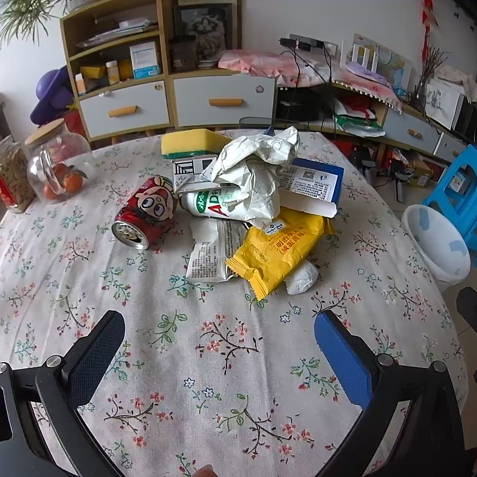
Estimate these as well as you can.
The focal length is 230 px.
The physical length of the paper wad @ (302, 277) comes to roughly 0.038 meters.
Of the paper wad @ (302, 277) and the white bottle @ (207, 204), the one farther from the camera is the white bottle.
